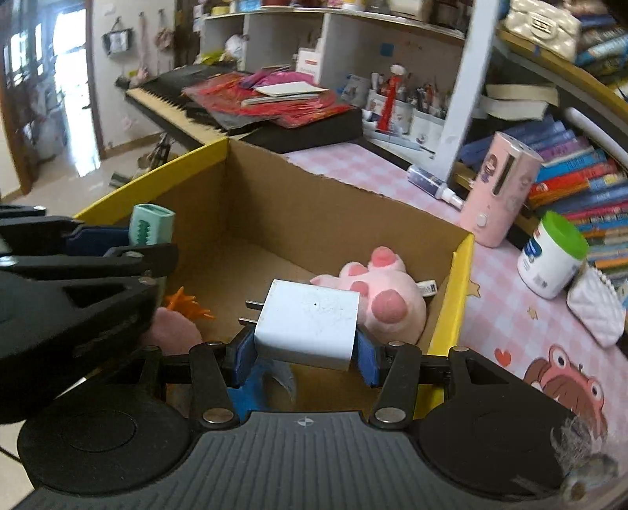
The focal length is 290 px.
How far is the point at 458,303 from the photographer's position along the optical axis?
0.146 metres

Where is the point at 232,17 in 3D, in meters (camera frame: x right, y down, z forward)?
(-0.312, -1.066, 0.926)

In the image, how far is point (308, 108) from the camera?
1.780 feet

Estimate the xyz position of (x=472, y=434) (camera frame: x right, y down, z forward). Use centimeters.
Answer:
(3.5, 3.6, 4.5)

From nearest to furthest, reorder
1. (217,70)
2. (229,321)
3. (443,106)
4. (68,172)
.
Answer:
(229,321), (443,106), (217,70), (68,172)

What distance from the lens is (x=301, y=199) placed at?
25.4cm

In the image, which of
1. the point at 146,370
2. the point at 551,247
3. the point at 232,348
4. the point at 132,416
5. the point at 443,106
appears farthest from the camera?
the point at 443,106

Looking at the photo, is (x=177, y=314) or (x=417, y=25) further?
(x=417, y=25)

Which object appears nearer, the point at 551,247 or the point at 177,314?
the point at 177,314

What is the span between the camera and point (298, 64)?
0.737m

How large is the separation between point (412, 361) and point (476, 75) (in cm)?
48.5

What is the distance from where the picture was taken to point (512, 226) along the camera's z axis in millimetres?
421

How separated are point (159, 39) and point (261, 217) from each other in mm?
2431

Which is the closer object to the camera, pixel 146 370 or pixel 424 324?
pixel 146 370

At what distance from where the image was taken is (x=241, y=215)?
1.000 ft

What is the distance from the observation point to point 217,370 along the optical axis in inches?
3.04

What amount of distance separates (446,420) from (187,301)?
20.0 cm

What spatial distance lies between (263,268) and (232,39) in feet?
3.967

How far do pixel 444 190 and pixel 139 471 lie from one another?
0.518 meters

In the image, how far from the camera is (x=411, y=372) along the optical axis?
76 mm

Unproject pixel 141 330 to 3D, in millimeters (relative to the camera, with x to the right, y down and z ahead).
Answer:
(-54, 23, 86)

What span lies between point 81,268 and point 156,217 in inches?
2.98

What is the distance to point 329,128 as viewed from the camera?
55.4cm
